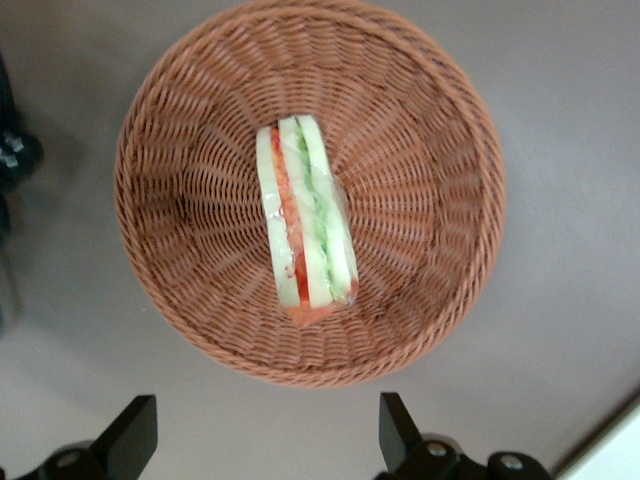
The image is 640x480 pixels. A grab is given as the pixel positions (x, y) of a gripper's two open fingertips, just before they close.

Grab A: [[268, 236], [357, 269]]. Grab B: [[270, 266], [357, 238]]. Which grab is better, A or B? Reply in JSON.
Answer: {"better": "B", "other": "too_narrow"}

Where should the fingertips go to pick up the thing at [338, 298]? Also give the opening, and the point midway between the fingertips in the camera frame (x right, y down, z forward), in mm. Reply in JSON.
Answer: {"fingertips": [[260, 256], [363, 225]], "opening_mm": 74, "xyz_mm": [-8, -2, 259]}

